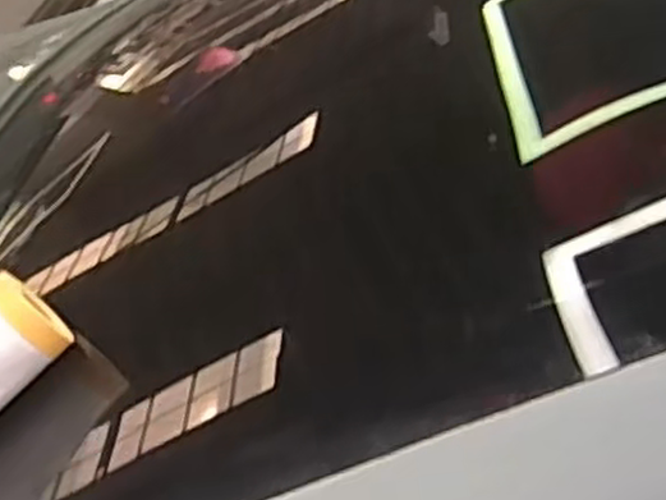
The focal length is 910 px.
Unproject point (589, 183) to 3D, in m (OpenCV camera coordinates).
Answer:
(0.486, -0.126, 1.686)

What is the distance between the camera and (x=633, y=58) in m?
2.011

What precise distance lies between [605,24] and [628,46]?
86 millimetres

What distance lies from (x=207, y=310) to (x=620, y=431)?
0.736 m

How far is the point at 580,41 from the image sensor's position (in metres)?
2.142

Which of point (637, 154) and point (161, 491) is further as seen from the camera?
point (637, 154)

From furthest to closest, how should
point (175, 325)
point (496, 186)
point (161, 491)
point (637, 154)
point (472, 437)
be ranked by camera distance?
point (496, 186) → point (637, 154) → point (175, 325) → point (161, 491) → point (472, 437)

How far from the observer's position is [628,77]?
203.5cm

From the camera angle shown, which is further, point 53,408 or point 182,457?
point 182,457

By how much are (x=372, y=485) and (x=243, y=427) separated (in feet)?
1.706

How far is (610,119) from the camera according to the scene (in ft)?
5.359

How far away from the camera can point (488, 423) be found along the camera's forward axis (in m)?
0.439

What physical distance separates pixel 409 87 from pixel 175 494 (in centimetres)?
109.0

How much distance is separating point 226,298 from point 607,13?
4.385ft

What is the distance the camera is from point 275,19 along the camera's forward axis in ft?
4.877

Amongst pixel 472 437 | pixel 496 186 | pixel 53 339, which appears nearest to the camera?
pixel 472 437

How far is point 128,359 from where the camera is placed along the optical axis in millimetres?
1070

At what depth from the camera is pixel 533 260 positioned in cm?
175.0

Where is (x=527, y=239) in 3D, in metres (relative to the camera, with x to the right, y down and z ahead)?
(0.384, -0.020, 1.772)

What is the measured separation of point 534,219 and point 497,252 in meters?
0.099

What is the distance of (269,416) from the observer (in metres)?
0.969

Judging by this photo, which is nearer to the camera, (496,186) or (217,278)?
(217,278)

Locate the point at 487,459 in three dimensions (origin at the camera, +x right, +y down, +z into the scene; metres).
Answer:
(0.075, 0.101, 0.439)
